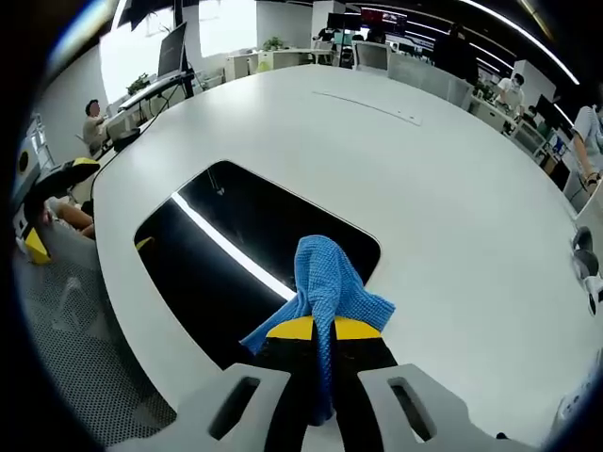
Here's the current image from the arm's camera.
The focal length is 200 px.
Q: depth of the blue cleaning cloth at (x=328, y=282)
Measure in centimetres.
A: 11.5 cm from the camera.
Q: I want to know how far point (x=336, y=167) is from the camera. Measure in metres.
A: It's about 0.233 m away.
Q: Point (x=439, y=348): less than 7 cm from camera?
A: no
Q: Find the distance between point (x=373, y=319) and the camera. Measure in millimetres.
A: 110 mm from the camera.
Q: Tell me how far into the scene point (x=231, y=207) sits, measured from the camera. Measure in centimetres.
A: Its depth is about 18.6 cm.
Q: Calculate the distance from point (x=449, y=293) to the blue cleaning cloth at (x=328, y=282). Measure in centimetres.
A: About 11.9 cm, straight-line.
